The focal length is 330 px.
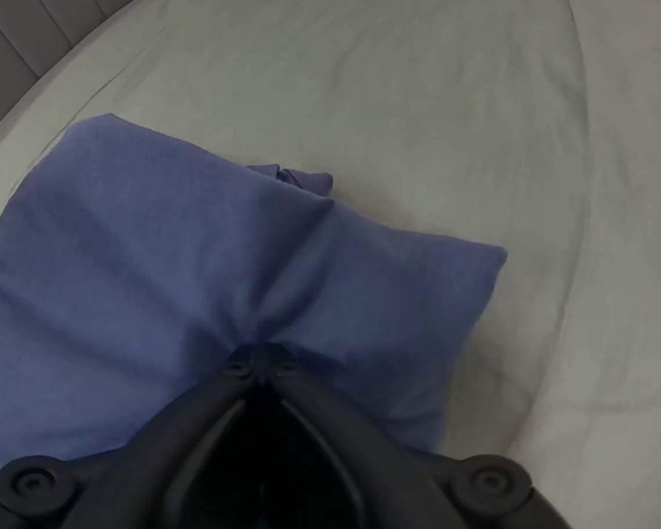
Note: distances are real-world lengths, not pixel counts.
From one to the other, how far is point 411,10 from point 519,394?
276 mm

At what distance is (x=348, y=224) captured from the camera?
0.377ft

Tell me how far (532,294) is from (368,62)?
6.77 inches

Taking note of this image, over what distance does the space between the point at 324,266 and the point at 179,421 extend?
65 mm

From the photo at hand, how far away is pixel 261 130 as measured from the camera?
183mm

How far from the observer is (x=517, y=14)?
0.192 meters

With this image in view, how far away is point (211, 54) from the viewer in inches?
10.01

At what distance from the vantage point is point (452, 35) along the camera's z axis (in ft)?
0.630

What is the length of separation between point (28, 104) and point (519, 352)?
32.10 inches

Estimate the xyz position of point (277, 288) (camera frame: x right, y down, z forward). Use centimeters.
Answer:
(-1.7, 0.8, 10.6)

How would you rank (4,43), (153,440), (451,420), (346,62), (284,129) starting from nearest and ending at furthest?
(153,440)
(451,420)
(284,129)
(346,62)
(4,43)

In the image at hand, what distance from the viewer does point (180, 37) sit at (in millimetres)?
303

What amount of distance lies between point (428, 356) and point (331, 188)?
8.6cm

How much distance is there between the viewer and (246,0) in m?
0.316

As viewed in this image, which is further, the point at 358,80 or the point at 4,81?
the point at 4,81

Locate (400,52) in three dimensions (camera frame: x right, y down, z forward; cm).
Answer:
(5.4, -13.9, 19.2)

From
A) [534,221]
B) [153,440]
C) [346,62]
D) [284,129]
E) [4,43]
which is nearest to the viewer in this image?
[153,440]

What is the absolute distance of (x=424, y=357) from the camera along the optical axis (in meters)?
0.103

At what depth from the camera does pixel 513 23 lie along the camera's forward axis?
0.614 ft

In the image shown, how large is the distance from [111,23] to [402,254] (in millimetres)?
927

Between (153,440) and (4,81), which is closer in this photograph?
(153,440)

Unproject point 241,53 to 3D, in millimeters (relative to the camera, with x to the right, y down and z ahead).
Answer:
(-72, -182, 240)

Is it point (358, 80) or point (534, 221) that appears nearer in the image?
point (534, 221)
